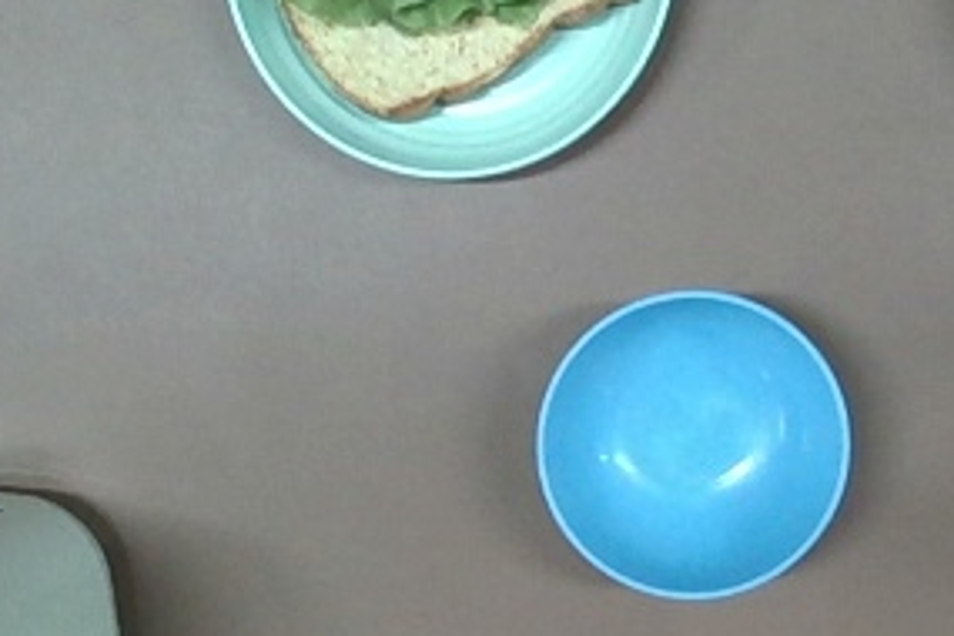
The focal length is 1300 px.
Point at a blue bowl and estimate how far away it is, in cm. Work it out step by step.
Location: (694, 443)
Endpoints: (540, 445), (848, 445)
Span in the image = 848 - 540 = 308 px
True span ≈ 13.8 cm
Distance = focal length × true span / span in the image = 1300 × 13.8 / 308 = 58.2 cm
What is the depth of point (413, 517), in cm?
62.7
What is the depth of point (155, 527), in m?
0.632
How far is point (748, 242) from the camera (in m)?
0.602
